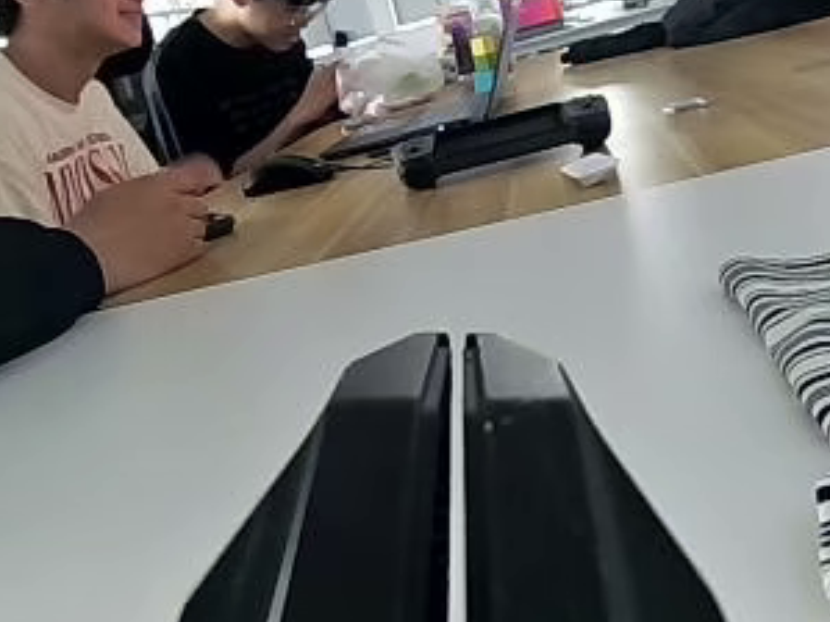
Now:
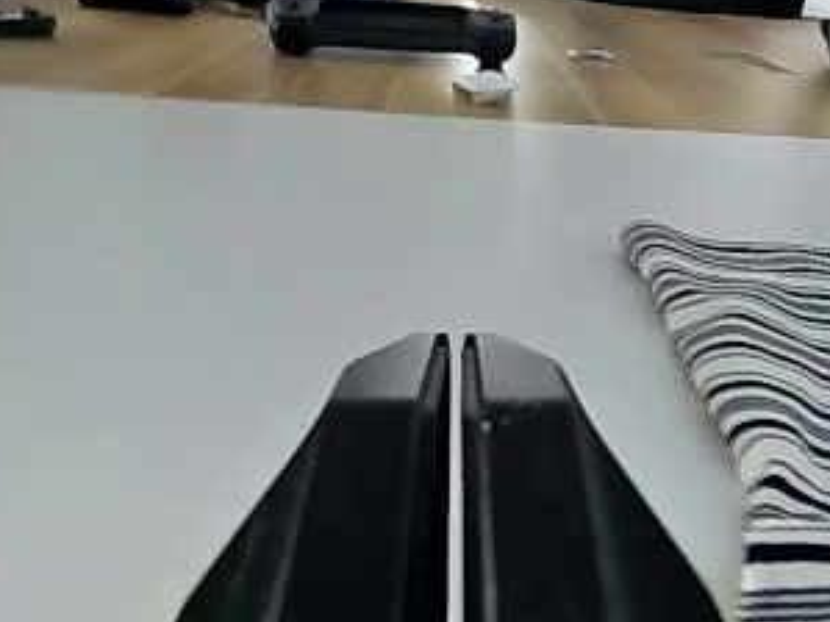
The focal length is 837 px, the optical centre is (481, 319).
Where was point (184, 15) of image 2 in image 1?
[328, 180]
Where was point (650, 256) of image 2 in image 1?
[745, 288]
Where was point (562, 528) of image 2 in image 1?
on the gripper
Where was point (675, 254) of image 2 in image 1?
[767, 280]
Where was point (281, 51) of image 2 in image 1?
[412, 189]
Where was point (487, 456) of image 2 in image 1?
on the gripper
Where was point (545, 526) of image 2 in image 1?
on the gripper
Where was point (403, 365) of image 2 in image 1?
on the gripper
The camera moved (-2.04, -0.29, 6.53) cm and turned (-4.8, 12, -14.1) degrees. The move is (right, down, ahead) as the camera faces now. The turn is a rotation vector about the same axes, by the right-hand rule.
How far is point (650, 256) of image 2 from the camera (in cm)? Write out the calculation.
Match in image 1: (745, 288)
Lens distortion: small
Without the rotation = (745, 288) rotated by (4.8, -12, 14.1) degrees = (572, 263)
Disparity in x = 572 - 650 = -78 px
Pixels from centre = 572 - 481 = 91 px
Depth = (focal length * move right - pixels from centre * move ahead) / disparity = (837 * (-2.04) - 91 * 6.53) / (-78) = (-1707.48 - 594.23) / (-78) = -2301.71 / (-78) = 29.5 cm
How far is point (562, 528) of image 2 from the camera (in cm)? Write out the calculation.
Match in image 1: it moves with the camera, so can't triangulate
Estimated depth ~ 6.4 cm
